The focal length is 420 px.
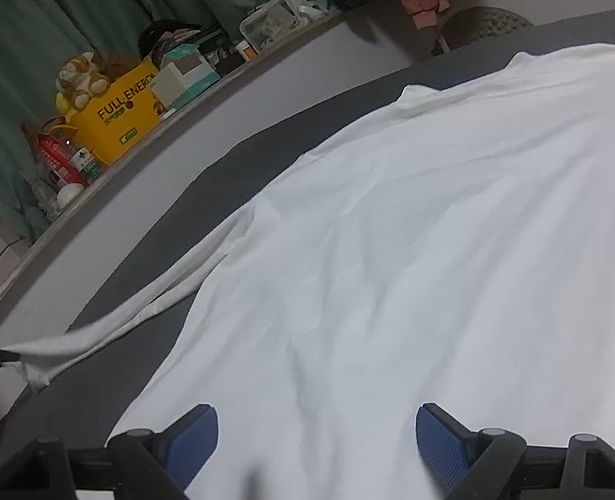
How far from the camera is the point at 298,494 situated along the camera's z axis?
0.16 meters

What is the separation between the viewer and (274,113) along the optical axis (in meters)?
1.10

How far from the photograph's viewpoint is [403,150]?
0.37 m

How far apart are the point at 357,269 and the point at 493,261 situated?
9.0 cm

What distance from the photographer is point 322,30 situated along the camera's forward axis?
1.25m

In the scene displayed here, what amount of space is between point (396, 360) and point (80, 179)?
1.21 meters

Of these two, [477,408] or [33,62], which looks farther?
[33,62]

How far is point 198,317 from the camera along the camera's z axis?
0.35m

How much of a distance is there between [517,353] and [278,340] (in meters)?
0.14

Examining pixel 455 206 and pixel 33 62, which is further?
pixel 33 62

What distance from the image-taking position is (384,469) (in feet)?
0.48

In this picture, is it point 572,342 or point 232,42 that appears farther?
point 232,42

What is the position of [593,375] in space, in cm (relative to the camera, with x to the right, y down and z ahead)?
(10.4, 4.2, 12.4)

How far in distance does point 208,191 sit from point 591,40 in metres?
0.62

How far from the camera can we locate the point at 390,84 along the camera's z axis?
588 millimetres

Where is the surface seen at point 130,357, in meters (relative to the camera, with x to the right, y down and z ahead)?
(-0.177, 0.102, 0.389)

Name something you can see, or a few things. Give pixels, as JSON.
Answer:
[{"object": "grey bed", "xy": [252, 168]}]

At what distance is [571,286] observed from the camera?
6.28 inches
